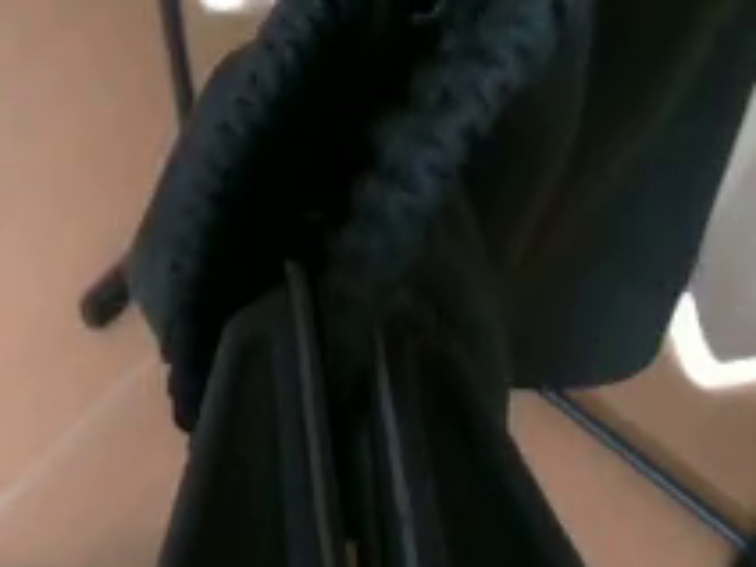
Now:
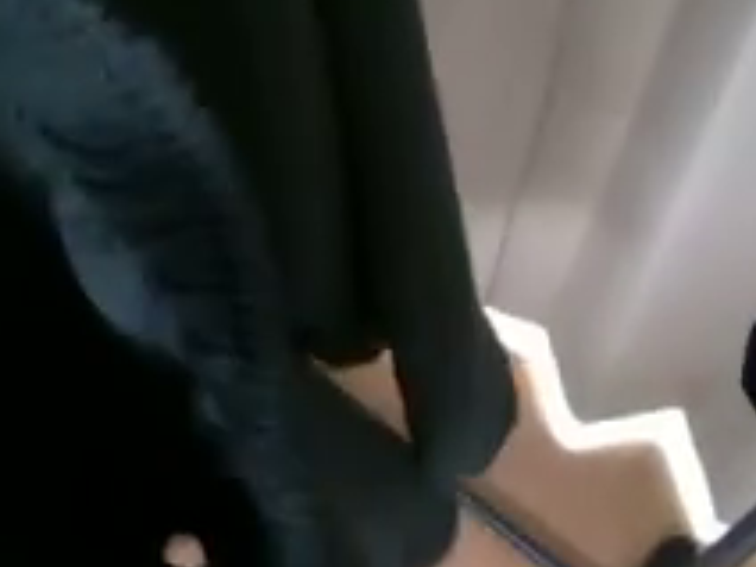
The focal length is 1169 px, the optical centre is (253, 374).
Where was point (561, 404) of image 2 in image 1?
[698, 342]
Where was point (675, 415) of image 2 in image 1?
out of view
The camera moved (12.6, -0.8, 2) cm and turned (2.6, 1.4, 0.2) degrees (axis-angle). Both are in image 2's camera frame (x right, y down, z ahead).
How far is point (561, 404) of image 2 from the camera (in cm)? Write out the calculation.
In image 1: (698, 342)
Lens distortion: small
With the camera's turn undone = (698, 342) rotated by (-2.6, -1.4, -0.2) degrees = (665, 394)
Parallax in x = 665 - 561 = 104 px
Pixels from centre = 665 - 253 = 412 px
Depth = (focal length * move right - pixels from centre * move ahead) / parallax = (1169 * 12.6 - 412 * 2) / 104 = (14729.4 - 824) / 104 = 13905.4 / 104 = 133.7 cm
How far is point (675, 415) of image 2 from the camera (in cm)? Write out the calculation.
In image 1: out of view, so can't triangulate
Depth ≈ 130.1 cm
